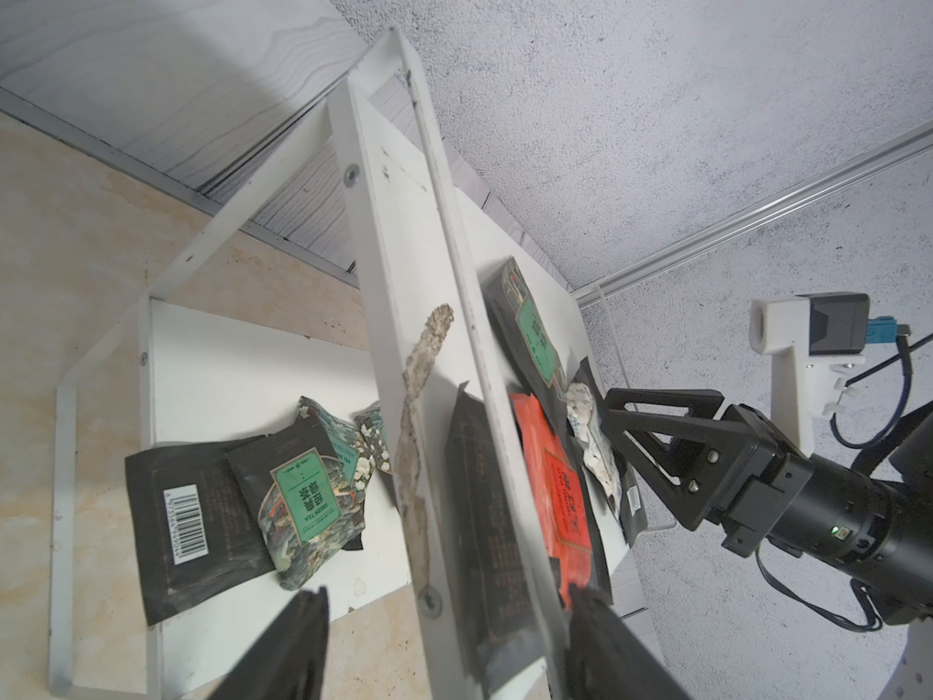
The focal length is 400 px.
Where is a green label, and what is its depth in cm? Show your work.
Position in the image: (302, 479)
Edge pixels: (293, 459), (323, 530)
Size in pixels = √((323 - 293)² + (530 - 459)²) = 77 px
Physical size ≈ 4.8 cm
Distance = focal length · physical size / size in pixels = 400 · 4.8 / 77 = 24.9 cm
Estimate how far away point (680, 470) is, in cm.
24.8
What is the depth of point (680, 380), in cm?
76.5
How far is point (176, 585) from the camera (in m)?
0.20
